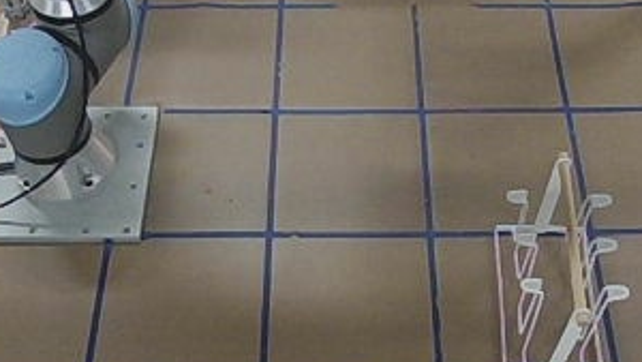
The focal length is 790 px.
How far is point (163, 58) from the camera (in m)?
1.36
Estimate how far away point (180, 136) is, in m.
1.27
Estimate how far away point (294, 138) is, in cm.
127.1
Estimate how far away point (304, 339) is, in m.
1.10
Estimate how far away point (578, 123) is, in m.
1.28
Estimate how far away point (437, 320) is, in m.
1.11
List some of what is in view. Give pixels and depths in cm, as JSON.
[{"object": "white wire cup rack", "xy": [553, 300], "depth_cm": 111.8}]
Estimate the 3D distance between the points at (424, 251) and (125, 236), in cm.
44.6
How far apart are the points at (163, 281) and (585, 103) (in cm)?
73.7
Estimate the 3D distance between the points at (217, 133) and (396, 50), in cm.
35.0
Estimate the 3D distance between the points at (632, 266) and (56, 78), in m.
0.84
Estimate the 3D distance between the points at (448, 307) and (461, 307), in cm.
1.8
